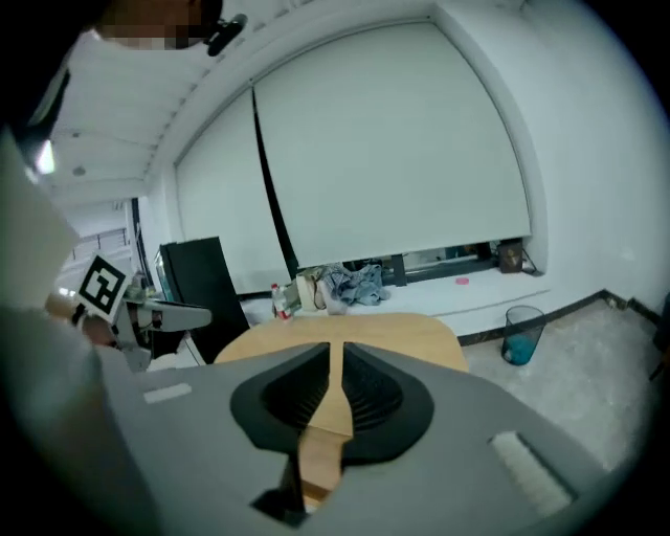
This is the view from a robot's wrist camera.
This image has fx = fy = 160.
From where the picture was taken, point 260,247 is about 128.6 centimeters away.
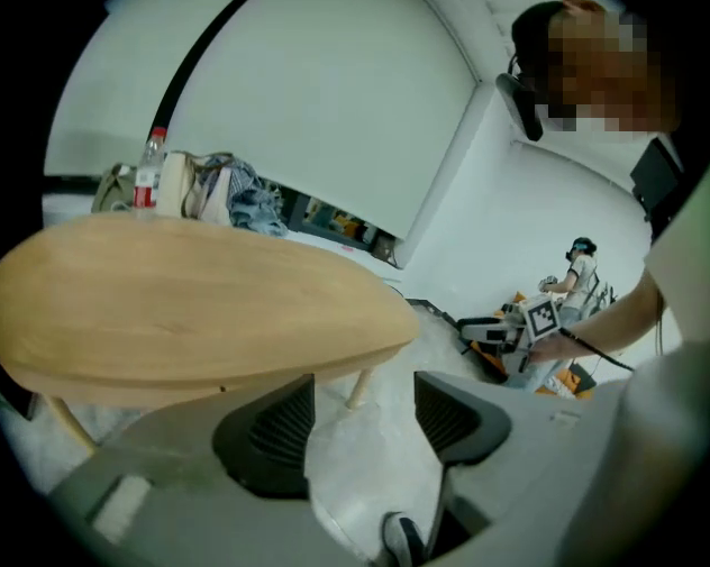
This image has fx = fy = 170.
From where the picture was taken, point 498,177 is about 145.6 centimeters away.
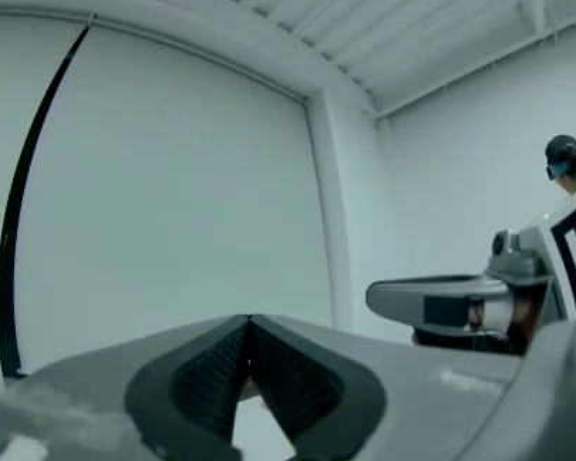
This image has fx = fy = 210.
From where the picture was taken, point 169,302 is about 83.0 centimeters away.
